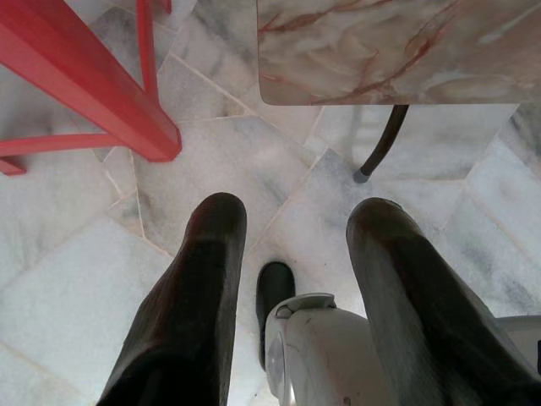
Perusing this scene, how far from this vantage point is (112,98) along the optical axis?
0.421 metres

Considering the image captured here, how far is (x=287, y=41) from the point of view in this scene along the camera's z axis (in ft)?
0.848

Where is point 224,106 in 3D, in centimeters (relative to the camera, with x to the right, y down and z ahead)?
(-9.1, -18.5, 66.4)

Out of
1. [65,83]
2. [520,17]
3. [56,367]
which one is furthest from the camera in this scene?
[56,367]

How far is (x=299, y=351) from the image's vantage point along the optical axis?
0.771 ft

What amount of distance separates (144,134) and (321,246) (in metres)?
0.364

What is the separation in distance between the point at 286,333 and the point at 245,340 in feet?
1.188

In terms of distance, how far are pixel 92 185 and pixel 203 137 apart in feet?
0.738

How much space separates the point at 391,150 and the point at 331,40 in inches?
17.71

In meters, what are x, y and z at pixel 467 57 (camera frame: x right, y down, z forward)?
(0.163, -0.120, 0.283)

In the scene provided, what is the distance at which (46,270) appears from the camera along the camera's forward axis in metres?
0.629

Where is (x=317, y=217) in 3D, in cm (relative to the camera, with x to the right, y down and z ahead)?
(8.6, 3.0, 65.2)

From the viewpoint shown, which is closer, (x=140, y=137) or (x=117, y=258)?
(x=140, y=137)

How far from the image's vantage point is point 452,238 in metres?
0.662

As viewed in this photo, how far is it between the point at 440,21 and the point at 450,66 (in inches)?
2.90

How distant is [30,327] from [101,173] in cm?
30.6

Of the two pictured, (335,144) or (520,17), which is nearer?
(520,17)

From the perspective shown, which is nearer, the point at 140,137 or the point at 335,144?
the point at 140,137

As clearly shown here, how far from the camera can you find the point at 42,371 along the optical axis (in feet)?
2.027

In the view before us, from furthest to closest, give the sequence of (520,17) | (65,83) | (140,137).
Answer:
(140,137)
(65,83)
(520,17)

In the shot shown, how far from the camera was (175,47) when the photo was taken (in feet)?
2.199

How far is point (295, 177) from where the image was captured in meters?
0.657

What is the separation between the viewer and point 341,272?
64.5 centimetres
